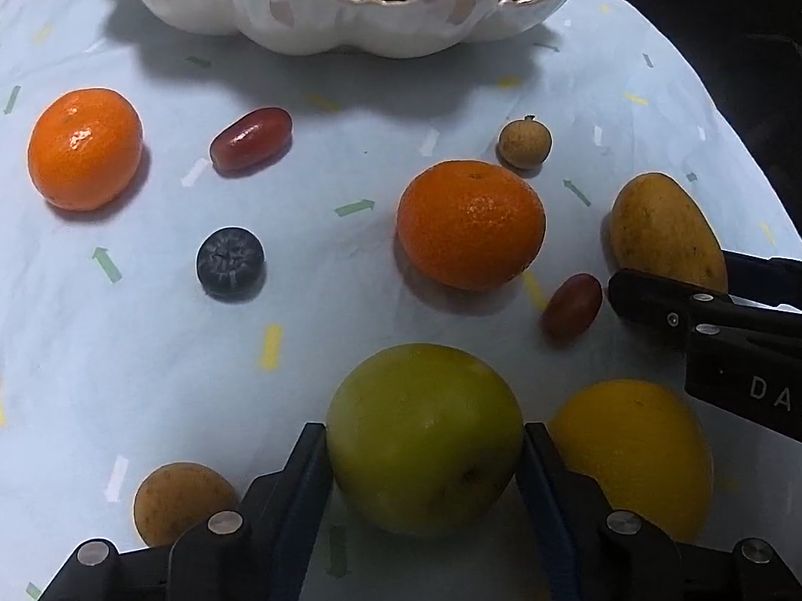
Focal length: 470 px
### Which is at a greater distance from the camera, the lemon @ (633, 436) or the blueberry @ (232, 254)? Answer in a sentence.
Checking the lemon @ (633, 436) against the blueberry @ (232, 254), the farther from the camera turns out to be the blueberry.

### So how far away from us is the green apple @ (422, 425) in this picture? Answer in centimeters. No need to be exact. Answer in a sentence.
The distance from the camera to the green apple @ (422, 425) is 9 centimeters.

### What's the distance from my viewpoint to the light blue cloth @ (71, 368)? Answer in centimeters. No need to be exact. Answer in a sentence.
The range from the camera to the light blue cloth @ (71, 368) is 11 centimeters.

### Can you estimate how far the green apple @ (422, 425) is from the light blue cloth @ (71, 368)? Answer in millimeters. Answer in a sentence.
As the crow flies, the light blue cloth @ (71, 368) to the green apple @ (422, 425) is 110 millimeters.

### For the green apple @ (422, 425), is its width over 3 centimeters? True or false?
true

